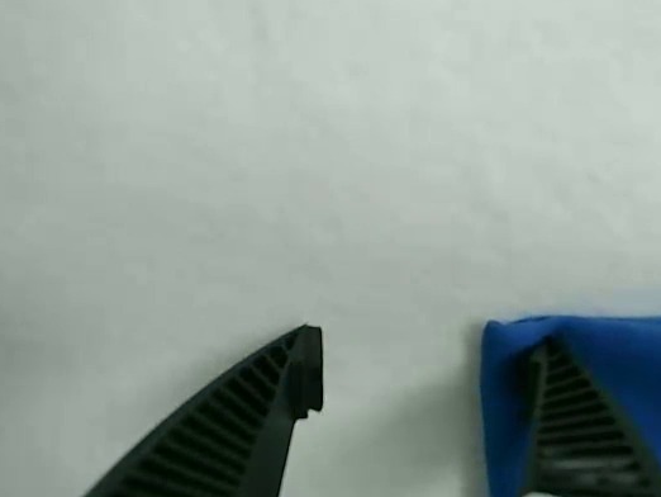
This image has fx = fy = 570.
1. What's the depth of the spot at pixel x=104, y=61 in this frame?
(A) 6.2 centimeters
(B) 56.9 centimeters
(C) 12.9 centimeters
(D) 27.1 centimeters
(C) 12.9 centimeters
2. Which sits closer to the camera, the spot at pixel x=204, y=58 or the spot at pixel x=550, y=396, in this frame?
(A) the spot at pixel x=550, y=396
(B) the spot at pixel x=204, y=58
(A) the spot at pixel x=550, y=396
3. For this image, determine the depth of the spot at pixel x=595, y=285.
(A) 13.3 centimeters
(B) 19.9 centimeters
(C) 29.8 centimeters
(A) 13.3 centimeters
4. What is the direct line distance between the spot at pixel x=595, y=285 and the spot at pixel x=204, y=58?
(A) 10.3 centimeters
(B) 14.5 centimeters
(A) 10.3 centimeters
